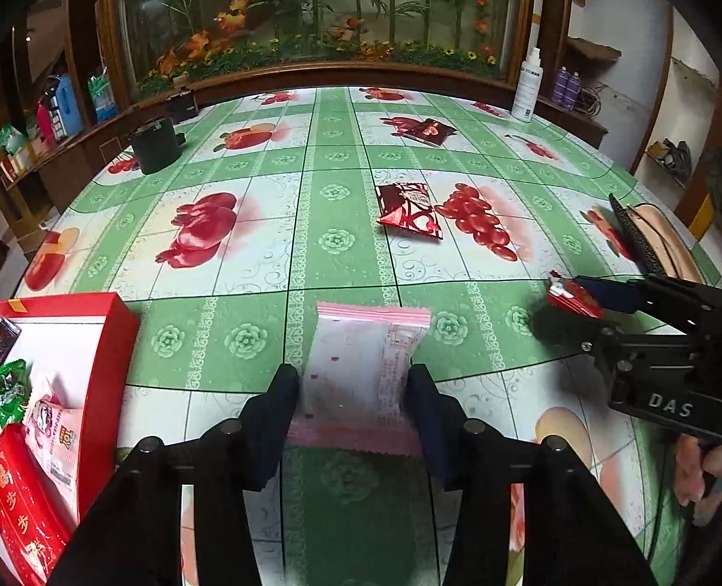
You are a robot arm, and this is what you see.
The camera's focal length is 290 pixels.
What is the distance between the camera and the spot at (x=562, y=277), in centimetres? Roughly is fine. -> 17 cm
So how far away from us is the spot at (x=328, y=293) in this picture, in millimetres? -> 157 mm
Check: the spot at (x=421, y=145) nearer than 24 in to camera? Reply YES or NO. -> YES
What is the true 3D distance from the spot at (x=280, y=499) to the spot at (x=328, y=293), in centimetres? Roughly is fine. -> 11 cm
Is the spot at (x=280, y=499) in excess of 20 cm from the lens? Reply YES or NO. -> NO
